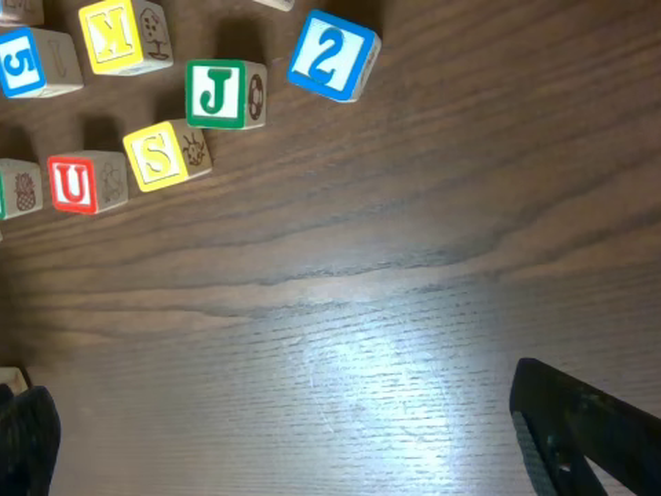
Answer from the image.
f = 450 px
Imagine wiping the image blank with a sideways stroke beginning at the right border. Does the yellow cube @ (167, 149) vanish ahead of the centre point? No
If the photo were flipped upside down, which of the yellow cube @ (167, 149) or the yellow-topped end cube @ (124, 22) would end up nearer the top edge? The yellow cube
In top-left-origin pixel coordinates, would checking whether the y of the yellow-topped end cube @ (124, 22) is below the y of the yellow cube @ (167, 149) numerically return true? Yes
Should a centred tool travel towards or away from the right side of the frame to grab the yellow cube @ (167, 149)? Away from
